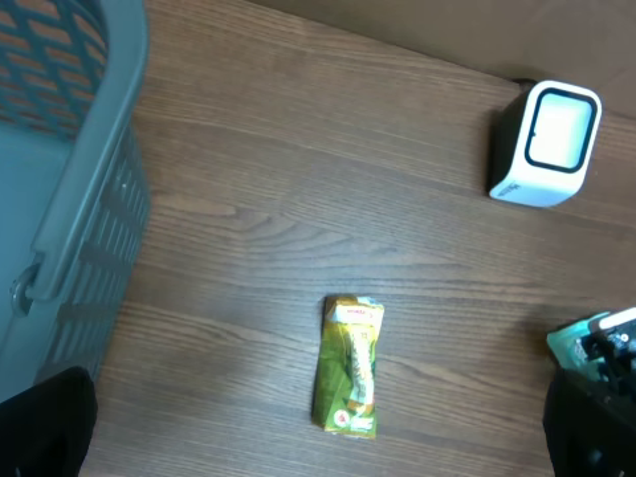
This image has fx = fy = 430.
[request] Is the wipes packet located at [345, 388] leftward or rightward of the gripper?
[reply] right
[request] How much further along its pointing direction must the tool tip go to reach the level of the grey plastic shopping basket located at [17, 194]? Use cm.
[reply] 32.9
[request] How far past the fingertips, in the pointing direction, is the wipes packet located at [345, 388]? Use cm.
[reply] 24.2
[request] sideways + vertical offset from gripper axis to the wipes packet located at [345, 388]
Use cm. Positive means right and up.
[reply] [3.2, -24.3]
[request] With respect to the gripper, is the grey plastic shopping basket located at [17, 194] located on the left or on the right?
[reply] left
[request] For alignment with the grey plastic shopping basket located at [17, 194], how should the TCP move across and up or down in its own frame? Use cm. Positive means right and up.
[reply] [-29.3, -7.4]
